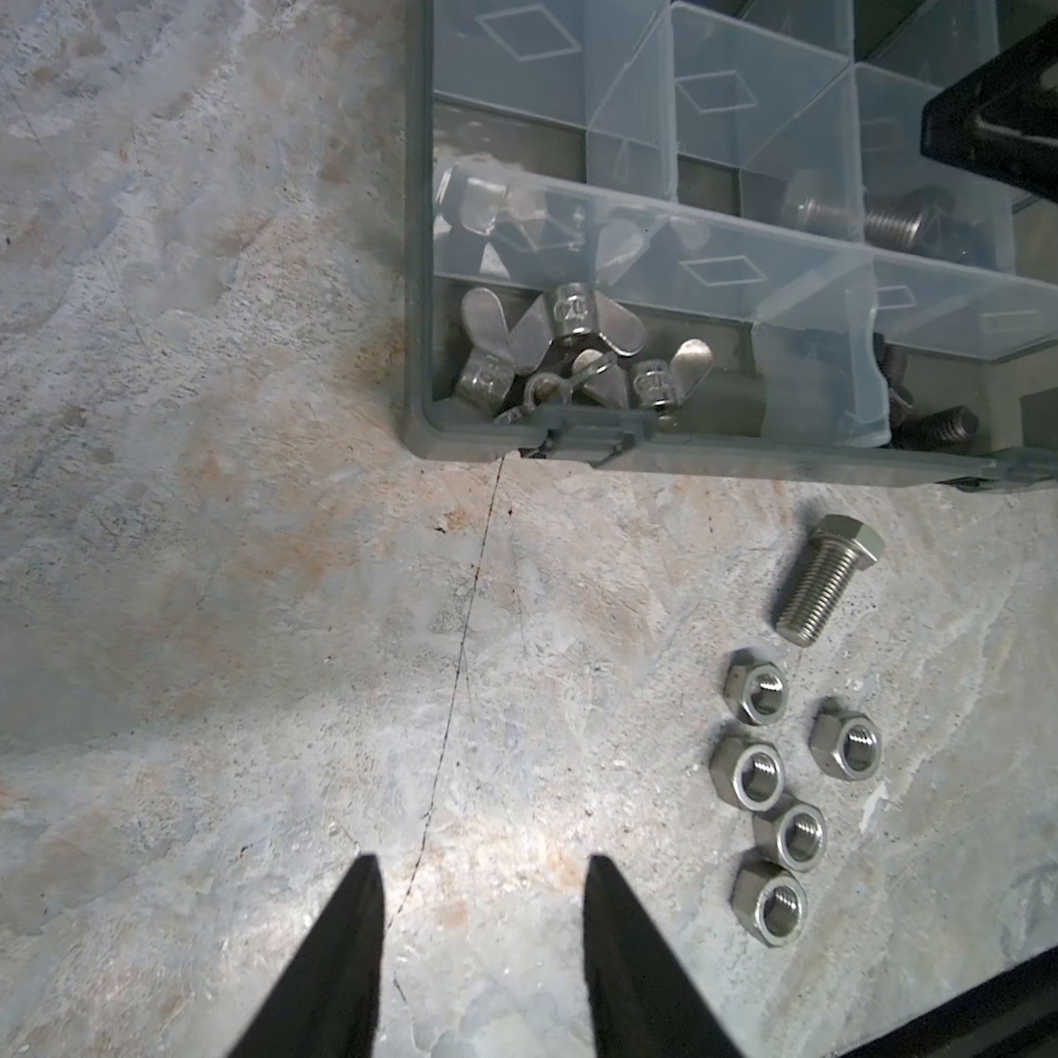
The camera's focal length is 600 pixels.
Which way must the camera pan, right or left, for the silver screw near (844, 541) to arrive at the middle of the frame?
A) right B) left
Answer: A
Is a left pan the correct fix for the gripped nut near (768, 897) being off-centre?
A) yes B) no
Answer: B
To slide the gripped nut near (768, 897) toward the centre of the photo, which side of it should I push, right or left?
A) left B) right
Answer: B
